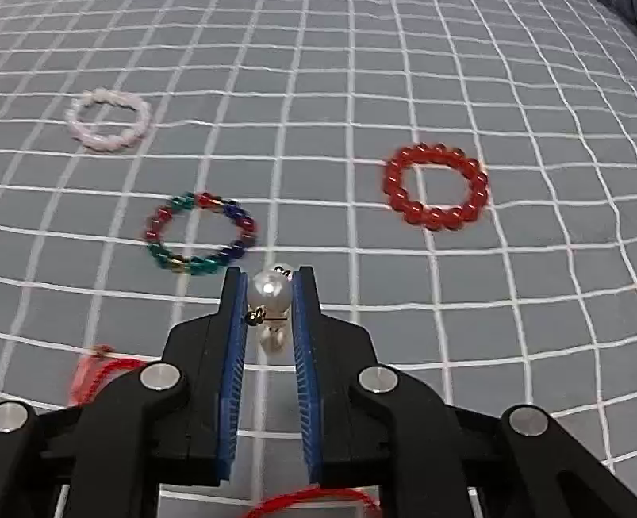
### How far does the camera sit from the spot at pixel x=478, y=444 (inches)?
2.9 in

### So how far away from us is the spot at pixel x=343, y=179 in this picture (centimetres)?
32.4 cm

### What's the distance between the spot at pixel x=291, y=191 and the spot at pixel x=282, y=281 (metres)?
0.198 m

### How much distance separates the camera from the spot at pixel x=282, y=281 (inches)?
4.9 in

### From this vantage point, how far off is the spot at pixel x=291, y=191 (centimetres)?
31.5 cm

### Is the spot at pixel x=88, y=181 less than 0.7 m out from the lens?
yes

